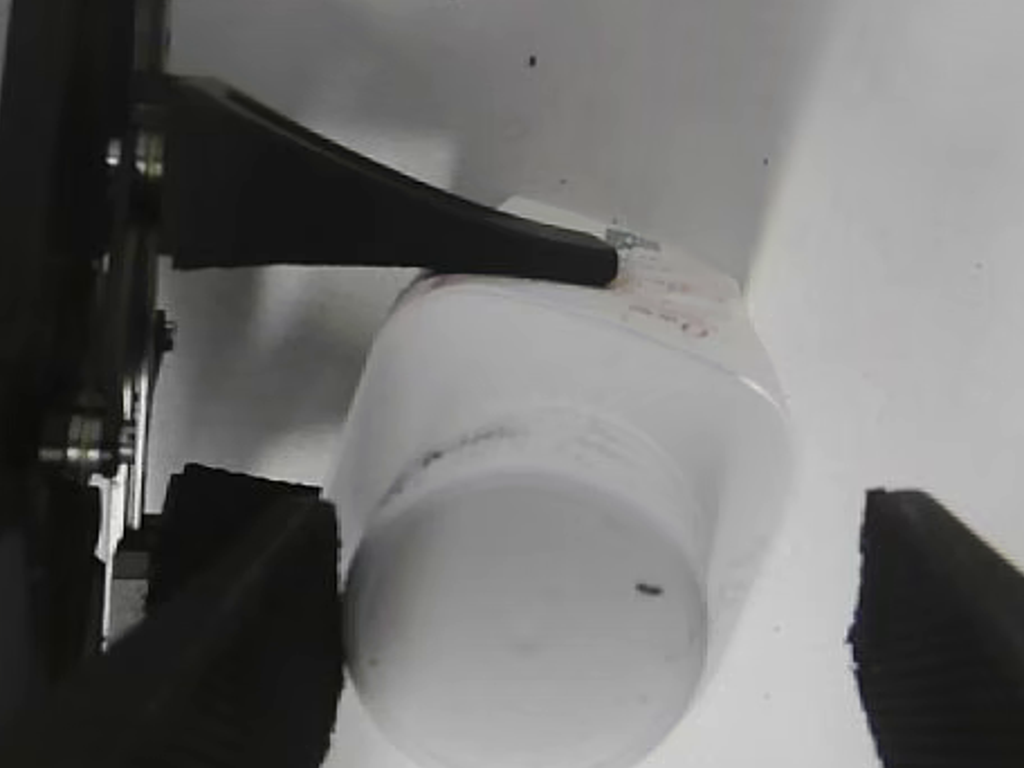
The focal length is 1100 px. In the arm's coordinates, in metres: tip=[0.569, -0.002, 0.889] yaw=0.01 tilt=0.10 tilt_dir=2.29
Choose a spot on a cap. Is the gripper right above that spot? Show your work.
Cap: pixel (526, 629)
Going straight down, the gripper lands at: (605, 576)
Gap right in the image ≈ -0.008 m
Gap up in the image ≈ -0.004 m
Image right, in the arm's axes = (cos(yaw), sin(yaw)) = (cos(0.01), sin(0.01)) = (1.000, 0.010)
Image up, in the arm's axes = (-sin(yaw), cos(yaw)) = (-0.010, 1.000)
Move = gap right × image right + gap up × image up = -0.008 × (1.000, 0.010) + (-0.004) × (-0.010, 1.000) = (-0.008, -0.004) m
New position = tip + move = (0.569, -0.002) + (-0.008, -0.004) = (0.561, -0.006) m
Distance to move = √((-0.008)² + (-0.004)²) = 0.009 m
Lined up (within 0.02 m)? 0.009 < 0.02, so yes
